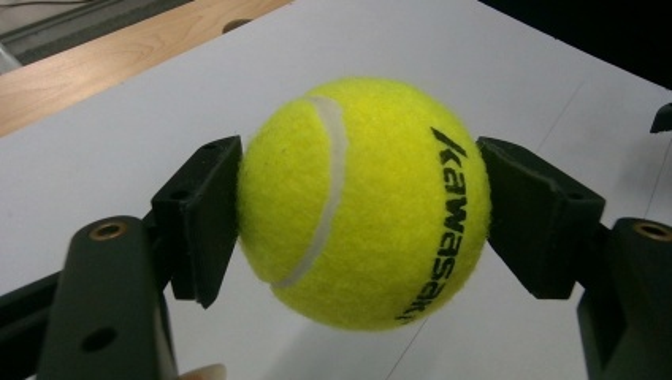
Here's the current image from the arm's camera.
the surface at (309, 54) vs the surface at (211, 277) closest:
the surface at (211, 277)
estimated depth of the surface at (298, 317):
197 mm
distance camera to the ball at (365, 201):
76 mm
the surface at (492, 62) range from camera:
366 mm
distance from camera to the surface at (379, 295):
82 mm
